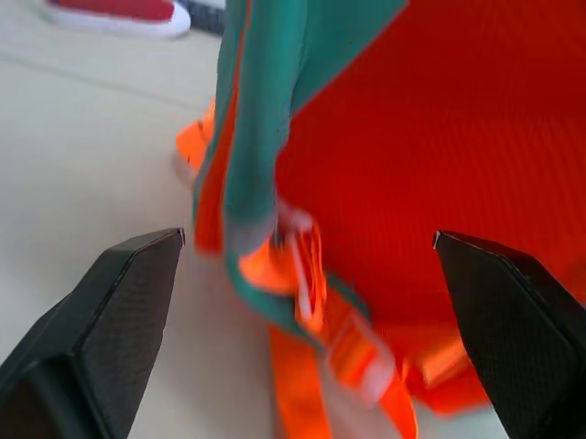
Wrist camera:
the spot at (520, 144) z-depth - 4.3 inches.
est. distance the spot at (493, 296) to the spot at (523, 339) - 0.4 inches.
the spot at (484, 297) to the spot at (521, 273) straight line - 0.4 inches.
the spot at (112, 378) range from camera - 2.4 inches.
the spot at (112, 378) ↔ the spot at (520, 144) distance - 4.9 inches.
